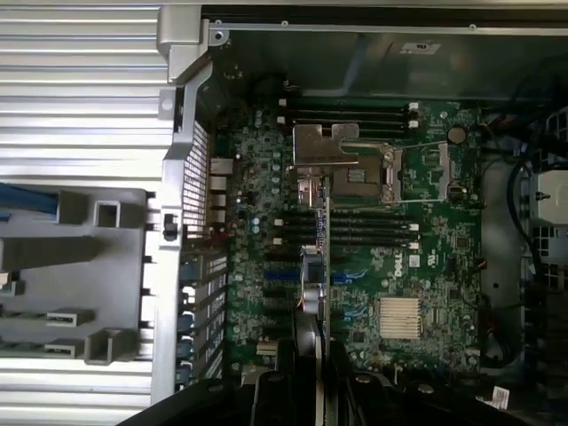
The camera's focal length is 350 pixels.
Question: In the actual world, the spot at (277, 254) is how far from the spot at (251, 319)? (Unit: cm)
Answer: Best guess: 8.0 centimeters.

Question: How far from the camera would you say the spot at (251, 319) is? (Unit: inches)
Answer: The spot at (251, 319) sits about 15.6 inches away.

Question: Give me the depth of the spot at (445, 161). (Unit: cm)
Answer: I'd say 34.9 centimeters.

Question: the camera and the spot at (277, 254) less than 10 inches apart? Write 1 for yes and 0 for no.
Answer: 0

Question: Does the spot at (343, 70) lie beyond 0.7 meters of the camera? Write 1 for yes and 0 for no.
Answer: 0

